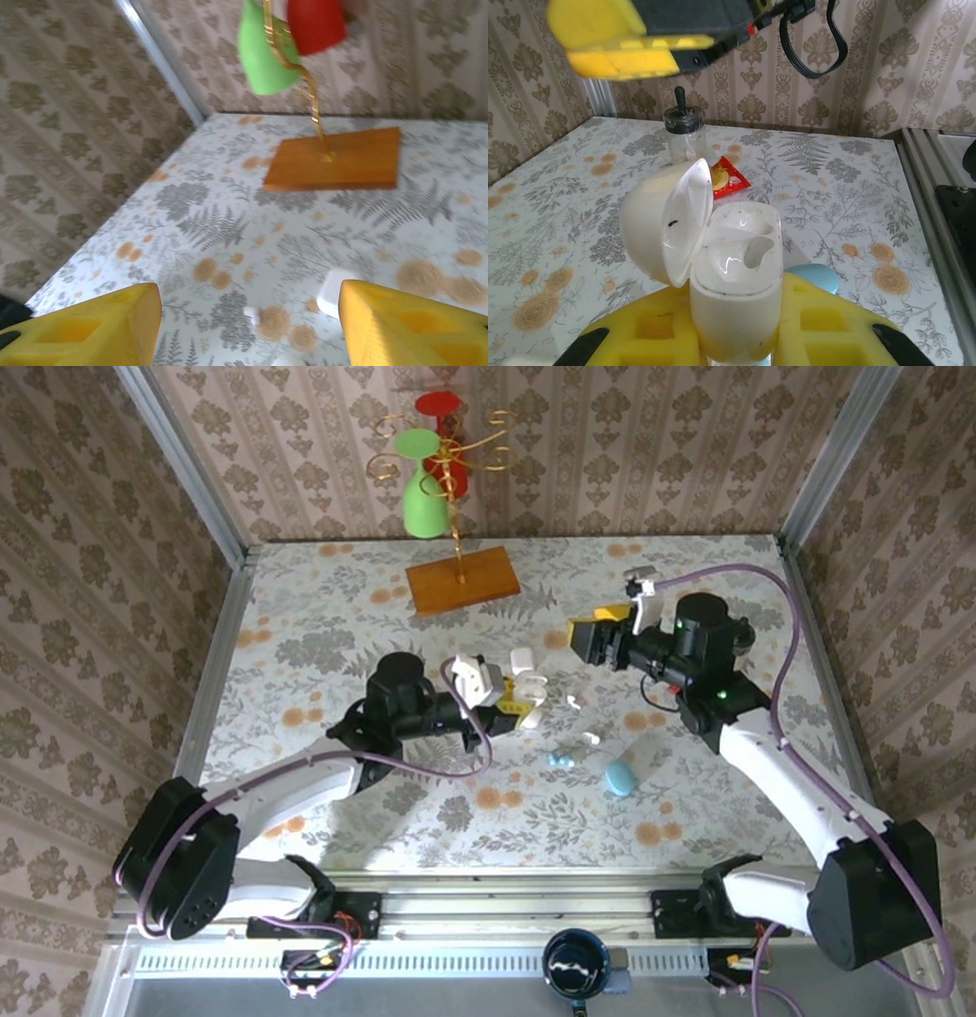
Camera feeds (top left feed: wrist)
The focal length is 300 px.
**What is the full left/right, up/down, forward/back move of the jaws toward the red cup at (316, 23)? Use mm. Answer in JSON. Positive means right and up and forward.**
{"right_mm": 97, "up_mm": 98, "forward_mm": 383}

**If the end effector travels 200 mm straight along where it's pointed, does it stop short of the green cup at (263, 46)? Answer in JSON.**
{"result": true}

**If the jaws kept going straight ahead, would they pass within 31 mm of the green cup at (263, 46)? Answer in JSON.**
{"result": false}

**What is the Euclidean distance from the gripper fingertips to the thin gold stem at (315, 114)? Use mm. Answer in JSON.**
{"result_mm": 397}

